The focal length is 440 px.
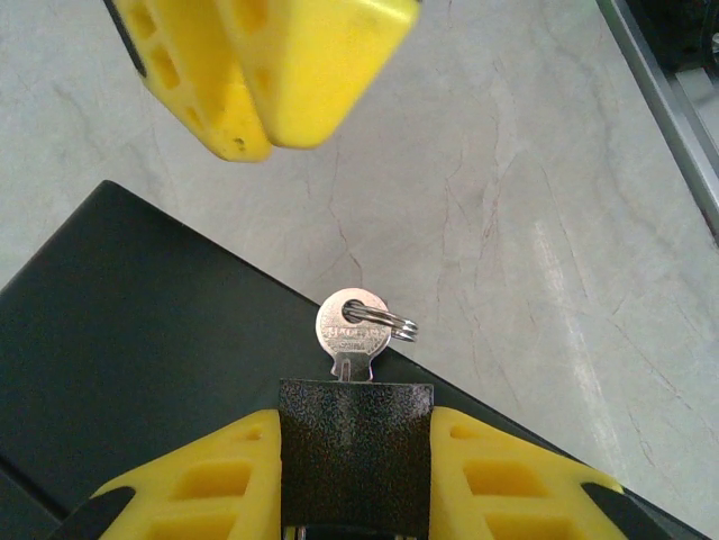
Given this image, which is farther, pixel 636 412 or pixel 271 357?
pixel 636 412

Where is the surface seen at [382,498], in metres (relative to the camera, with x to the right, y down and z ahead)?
(0.005, 0.042, 0.081)

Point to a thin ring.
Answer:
(397, 327)

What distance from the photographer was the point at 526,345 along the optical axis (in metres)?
0.275

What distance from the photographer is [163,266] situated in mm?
117

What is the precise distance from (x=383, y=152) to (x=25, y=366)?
0.875 feet

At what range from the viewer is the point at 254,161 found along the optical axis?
12.1 centimetres

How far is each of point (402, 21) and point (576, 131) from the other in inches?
11.46

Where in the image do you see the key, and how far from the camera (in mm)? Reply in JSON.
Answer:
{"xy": [349, 327], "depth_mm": 96}

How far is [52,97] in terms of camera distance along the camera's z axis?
14.48 inches

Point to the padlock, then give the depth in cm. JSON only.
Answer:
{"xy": [355, 441], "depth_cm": 8.4}

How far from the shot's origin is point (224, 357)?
10.9 cm

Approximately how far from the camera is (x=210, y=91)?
10.8 cm

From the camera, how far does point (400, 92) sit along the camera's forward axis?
34.5cm

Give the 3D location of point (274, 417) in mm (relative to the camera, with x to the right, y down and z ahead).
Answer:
(-15, 29, 87)

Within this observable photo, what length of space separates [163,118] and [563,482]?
37.4cm

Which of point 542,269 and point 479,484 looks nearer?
point 479,484

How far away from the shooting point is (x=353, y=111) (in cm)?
34.2

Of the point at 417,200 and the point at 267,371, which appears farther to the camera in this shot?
the point at 417,200

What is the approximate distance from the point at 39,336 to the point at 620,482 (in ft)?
0.943
